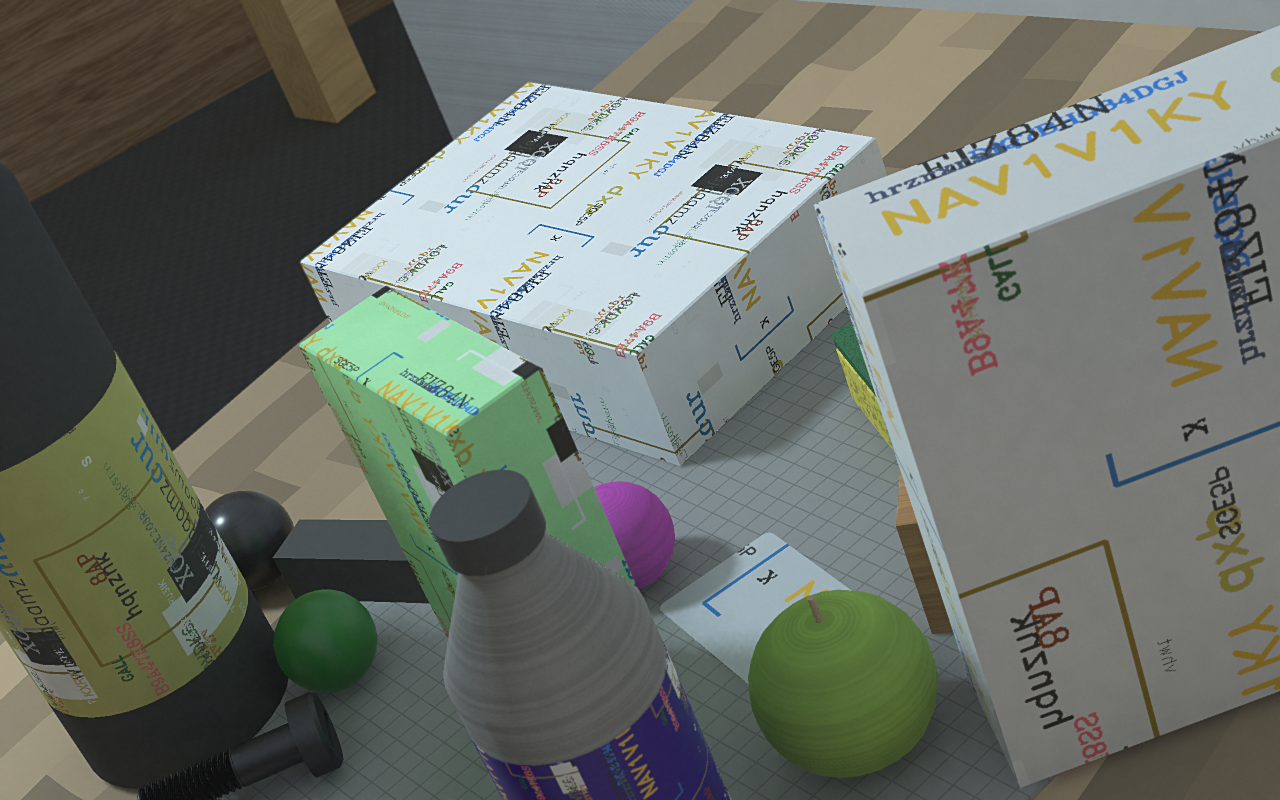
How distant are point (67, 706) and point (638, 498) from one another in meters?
0.229

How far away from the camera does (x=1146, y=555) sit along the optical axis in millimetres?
649

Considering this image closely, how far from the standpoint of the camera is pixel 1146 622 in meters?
0.663

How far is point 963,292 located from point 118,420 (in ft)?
1.088

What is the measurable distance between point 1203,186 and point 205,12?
2.899 metres

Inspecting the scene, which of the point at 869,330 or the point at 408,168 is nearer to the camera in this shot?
the point at 869,330

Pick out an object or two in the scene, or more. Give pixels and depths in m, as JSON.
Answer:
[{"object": "bottle", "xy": [559, 661], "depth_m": 0.601}, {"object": "bolt", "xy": [259, 756], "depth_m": 0.794}]

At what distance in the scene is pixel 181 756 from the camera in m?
0.824

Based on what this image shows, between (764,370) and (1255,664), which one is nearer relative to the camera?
(1255,664)

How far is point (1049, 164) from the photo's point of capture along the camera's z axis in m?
0.604

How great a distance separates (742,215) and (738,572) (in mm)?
171

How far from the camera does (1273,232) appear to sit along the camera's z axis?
1.952 ft

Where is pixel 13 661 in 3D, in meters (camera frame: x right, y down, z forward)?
(-0.272, 0.113, 0.937)

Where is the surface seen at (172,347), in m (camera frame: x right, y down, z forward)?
(-0.600, -0.067, 2.772)

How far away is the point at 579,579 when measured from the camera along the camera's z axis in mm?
609

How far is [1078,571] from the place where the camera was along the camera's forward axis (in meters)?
0.647

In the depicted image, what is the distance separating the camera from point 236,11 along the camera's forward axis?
10.945ft

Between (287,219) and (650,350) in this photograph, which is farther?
(287,219)
